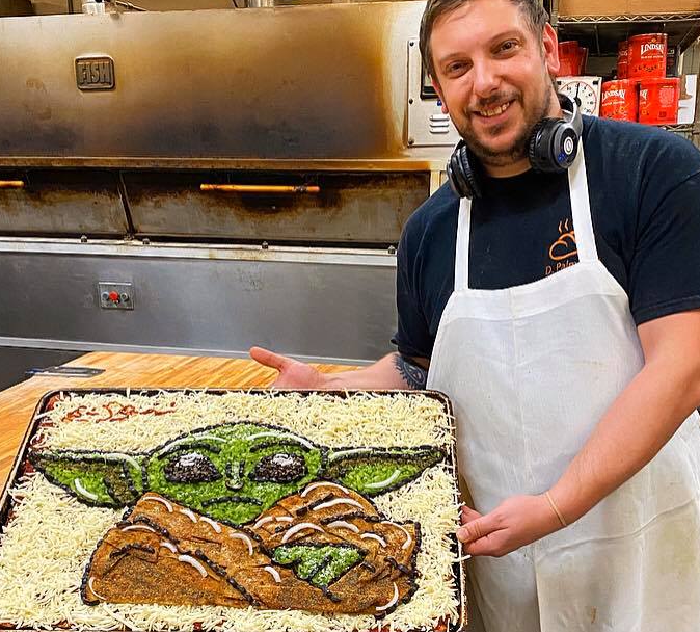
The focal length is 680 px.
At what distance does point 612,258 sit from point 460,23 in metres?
0.51

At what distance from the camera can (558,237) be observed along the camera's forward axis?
4.20ft

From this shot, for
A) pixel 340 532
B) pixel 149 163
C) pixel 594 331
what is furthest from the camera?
pixel 149 163

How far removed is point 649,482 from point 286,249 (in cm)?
201

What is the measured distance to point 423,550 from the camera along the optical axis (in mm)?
1018

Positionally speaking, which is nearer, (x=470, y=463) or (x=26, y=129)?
(x=470, y=463)

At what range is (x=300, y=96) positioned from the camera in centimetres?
278

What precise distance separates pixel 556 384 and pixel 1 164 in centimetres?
285

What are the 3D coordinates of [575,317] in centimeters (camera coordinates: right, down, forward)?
(42, 0, 126)

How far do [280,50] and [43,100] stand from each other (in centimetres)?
114

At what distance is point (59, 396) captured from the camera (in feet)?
4.62

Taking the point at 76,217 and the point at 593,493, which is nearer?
the point at 593,493

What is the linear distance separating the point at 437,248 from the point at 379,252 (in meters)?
1.46

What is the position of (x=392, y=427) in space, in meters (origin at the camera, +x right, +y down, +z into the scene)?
(0.08, 0.21, 1.27)

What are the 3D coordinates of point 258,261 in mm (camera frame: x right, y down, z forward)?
(-410, -244, 3036)

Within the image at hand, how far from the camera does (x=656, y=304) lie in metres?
1.16

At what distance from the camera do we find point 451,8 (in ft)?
4.07

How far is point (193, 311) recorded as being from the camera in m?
3.14

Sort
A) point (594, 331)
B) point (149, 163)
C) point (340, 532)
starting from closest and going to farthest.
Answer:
point (340, 532) < point (594, 331) < point (149, 163)

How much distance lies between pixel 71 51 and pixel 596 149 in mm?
2521

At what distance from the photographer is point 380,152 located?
2780 millimetres

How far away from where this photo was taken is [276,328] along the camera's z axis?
3.09m
